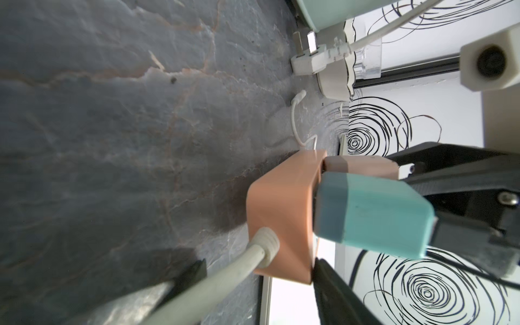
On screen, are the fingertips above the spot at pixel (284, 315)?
yes
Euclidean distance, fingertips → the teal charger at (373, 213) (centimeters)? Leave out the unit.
6.1
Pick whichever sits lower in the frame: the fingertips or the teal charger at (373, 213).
the fingertips
